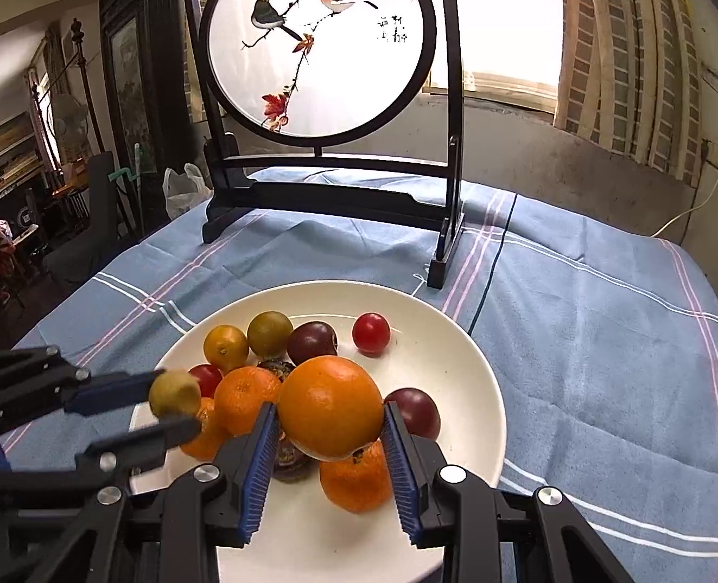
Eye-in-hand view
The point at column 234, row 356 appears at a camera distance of 23.5 centimeters.
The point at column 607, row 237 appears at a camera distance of 42.4 centimeters.
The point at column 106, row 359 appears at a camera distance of 25.9 centimeters.
